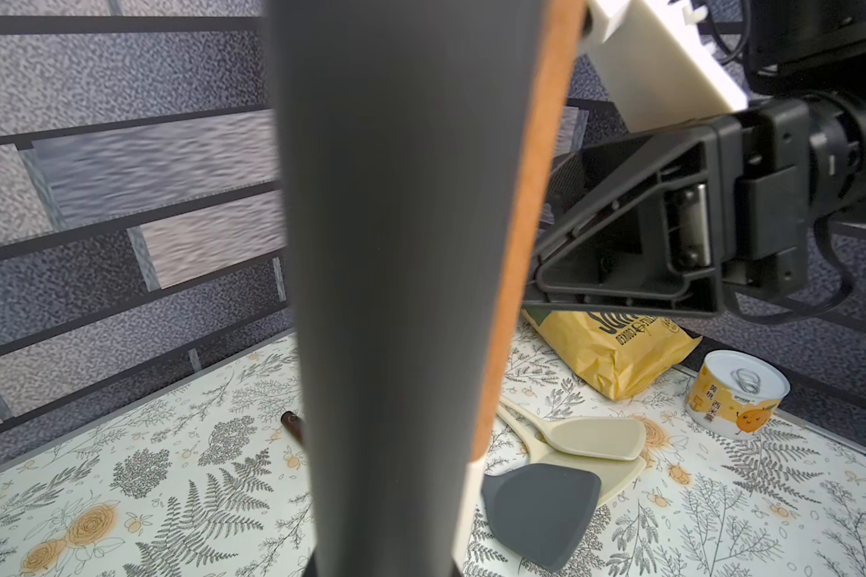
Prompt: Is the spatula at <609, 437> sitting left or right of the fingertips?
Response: right

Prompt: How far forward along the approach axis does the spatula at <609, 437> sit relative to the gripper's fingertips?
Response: 10.6 in

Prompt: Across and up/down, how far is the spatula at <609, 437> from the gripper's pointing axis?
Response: right by 9.9 in / down by 8.3 in

